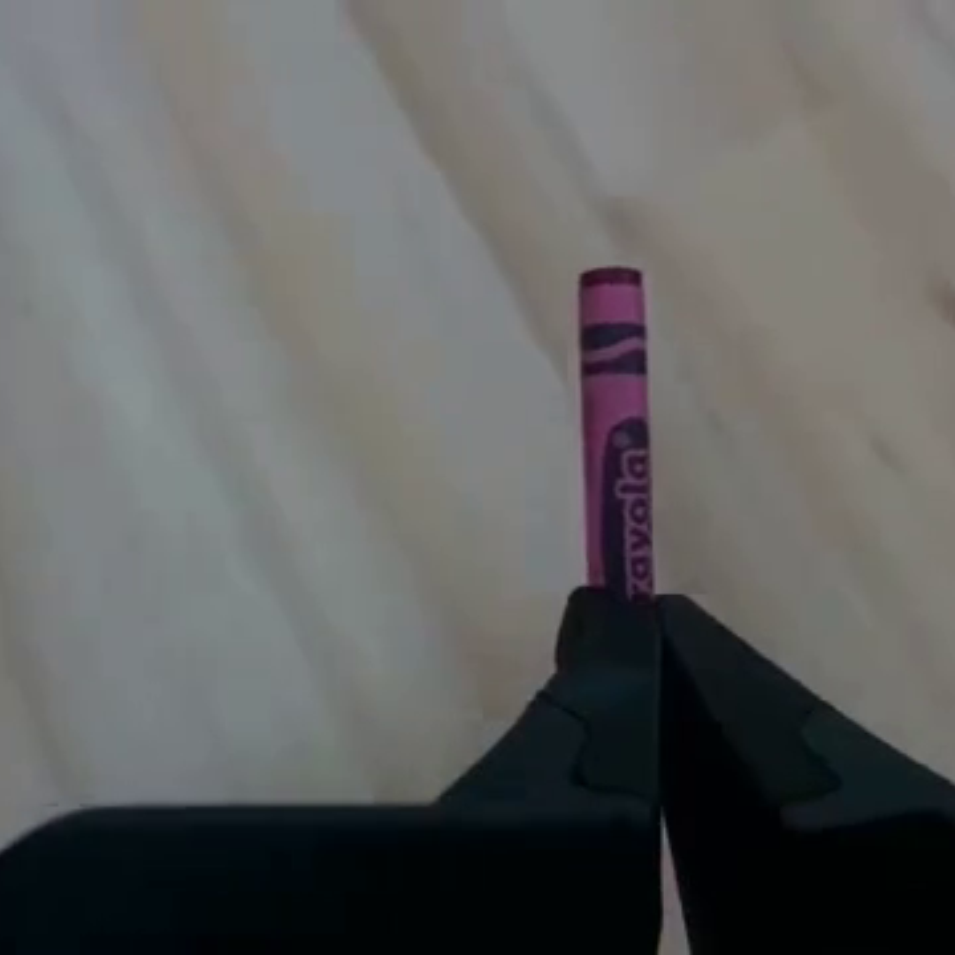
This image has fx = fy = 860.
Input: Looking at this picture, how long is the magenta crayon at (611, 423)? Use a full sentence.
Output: Judging from the image, the magenta crayon at (611, 423) is about 4.0 cm long.
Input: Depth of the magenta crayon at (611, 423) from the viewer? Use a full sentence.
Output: The scene depth at the magenta crayon at (611, 423) is 10.8 cm.
